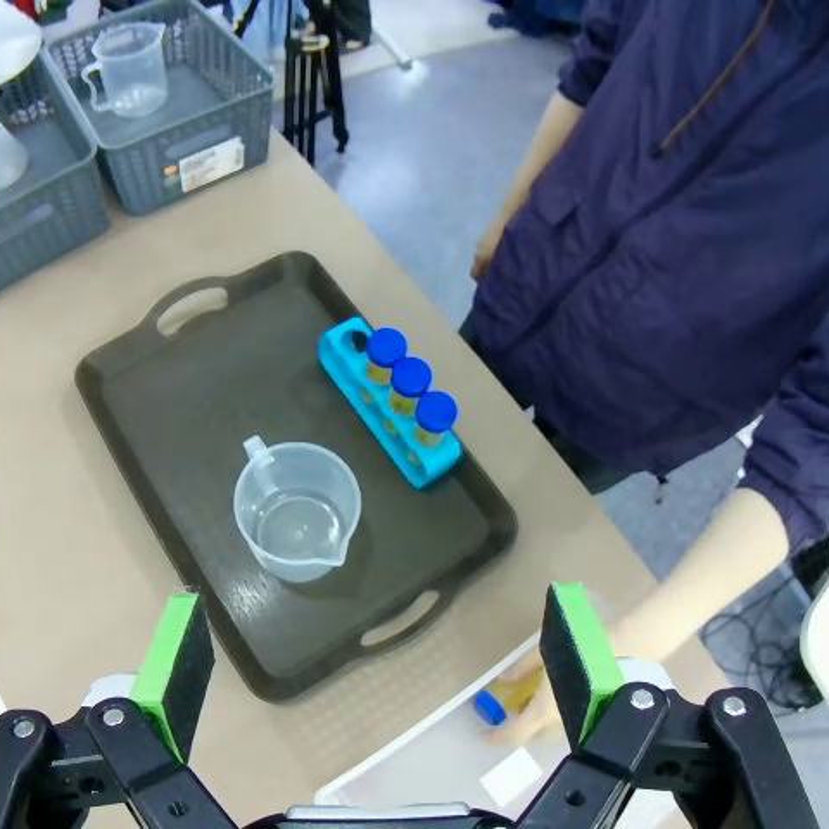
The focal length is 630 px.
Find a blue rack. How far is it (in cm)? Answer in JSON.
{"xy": [422, 465], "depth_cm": 55.5}
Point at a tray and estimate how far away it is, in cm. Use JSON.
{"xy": [177, 398], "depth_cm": 61.4}
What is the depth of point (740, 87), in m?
0.364
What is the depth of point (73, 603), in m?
0.526
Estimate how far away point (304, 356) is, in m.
0.646
